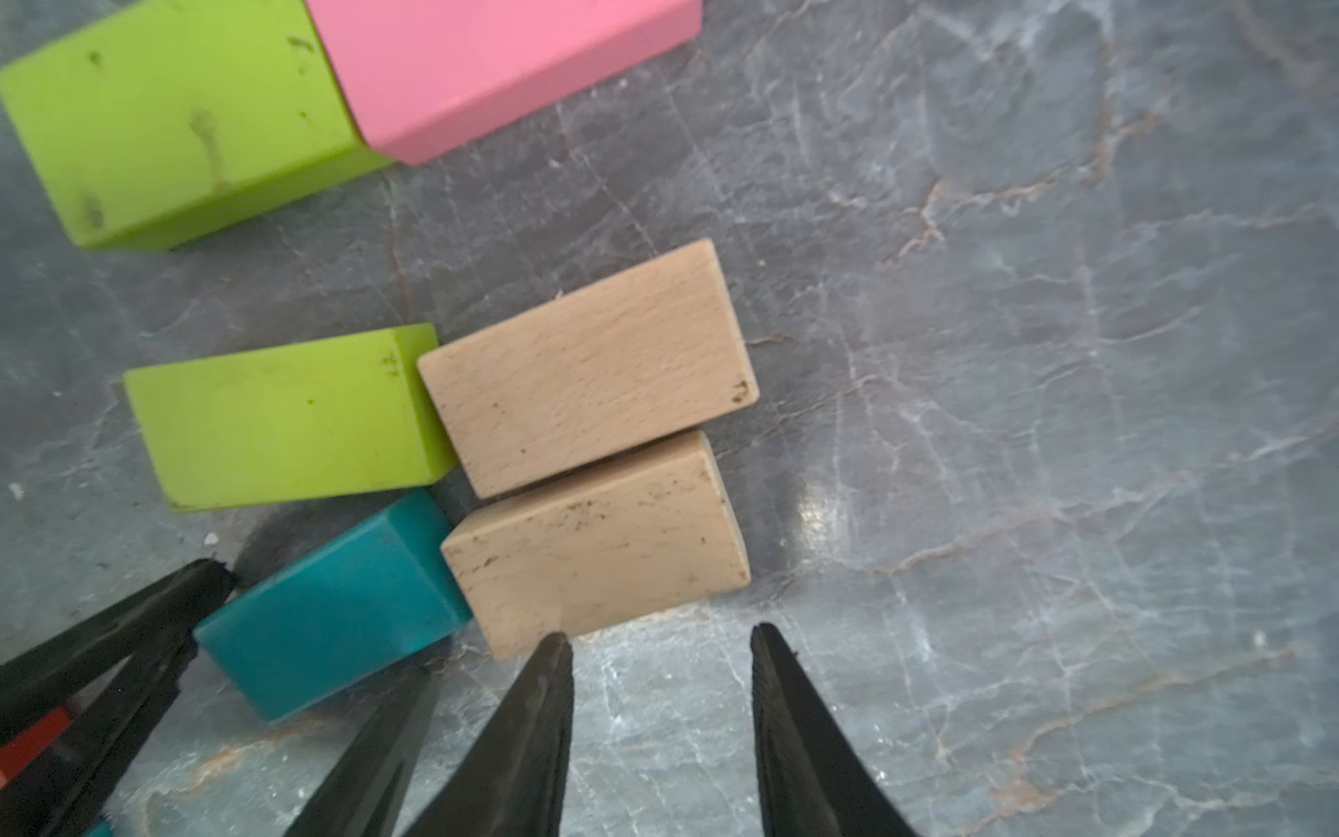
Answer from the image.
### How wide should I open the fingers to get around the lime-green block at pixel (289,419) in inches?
Probably around 1.2 inches.

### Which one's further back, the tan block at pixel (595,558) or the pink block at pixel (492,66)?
The tan block, I'd say.

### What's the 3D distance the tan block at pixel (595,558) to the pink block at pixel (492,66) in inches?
I get 3.4 inches.

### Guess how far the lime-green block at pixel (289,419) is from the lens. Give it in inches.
I'd estimate 3.7 inches.

